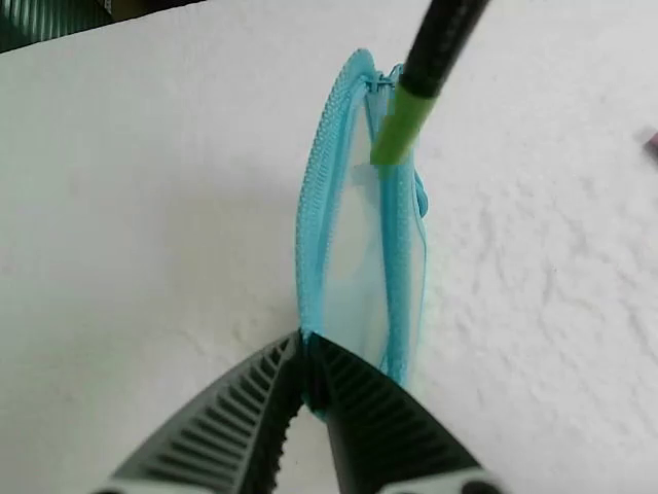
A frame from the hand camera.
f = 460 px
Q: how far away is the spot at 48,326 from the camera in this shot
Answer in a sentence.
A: It's roughly 34.1 cm from the lens.
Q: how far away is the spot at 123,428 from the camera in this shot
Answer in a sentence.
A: It's roughly 32.3 cm from the lens.
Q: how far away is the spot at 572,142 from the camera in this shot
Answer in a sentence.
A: It's roughly 30.9 cm from the lens.
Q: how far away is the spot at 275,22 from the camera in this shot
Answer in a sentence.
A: It's roughly 35.5 cm from the lens.
